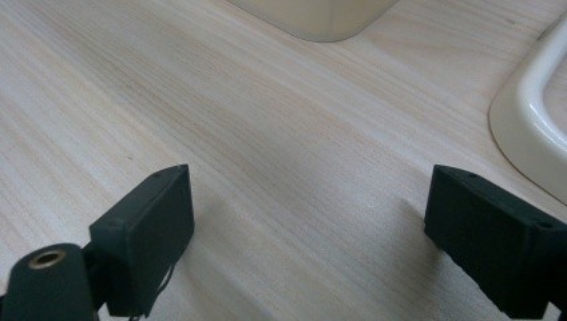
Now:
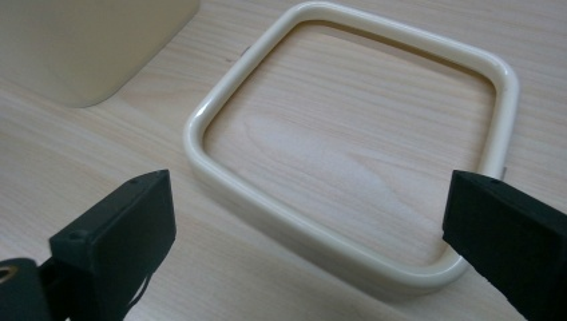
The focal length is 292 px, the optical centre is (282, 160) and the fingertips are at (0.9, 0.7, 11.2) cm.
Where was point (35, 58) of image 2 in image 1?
out of view
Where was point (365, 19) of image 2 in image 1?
out of view
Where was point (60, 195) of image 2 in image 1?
[310, 151]
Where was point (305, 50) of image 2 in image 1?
out of view
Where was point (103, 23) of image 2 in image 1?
out of view
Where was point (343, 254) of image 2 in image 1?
out of view
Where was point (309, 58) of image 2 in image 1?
out of view
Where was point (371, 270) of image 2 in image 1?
out of view
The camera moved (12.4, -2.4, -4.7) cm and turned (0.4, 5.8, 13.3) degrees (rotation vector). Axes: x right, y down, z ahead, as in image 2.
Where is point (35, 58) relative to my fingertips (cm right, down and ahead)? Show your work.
Same point in image 1: out of view, so can't triangulate
Depth ~ 16.1 cm
Right of the camera ~ -13.8 cm
Down from the camera ~ -5.7 cm
From the fingertips = (right, down, depth) - fingertips = (-13.8, -5.7, 16.1) - (0.9, 0.7, 11.2) = (-14.7, -6.4, 4.9) cm
Between the fingers? no
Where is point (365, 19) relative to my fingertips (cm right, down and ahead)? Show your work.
Same point in image 1: out of view, so can't triangulate
Depth ~ 20.6 cm
Right of the camera = (x - centre x) * depth / focal length = (365 - 282) * 20.6 / 292 = 5.9 cm
Down from the camera = (y - centre y) * depth / focal length = (19 - 160) * 20.6 / 292 = -9.9 cm
From the fingertips = (right, down, depth) - fingertips = (5.9, -9.9, 20.6) - (0.9, 0.7, 11.2) = (5.0, -10.6, 9.4) cm
Between the fingers? no
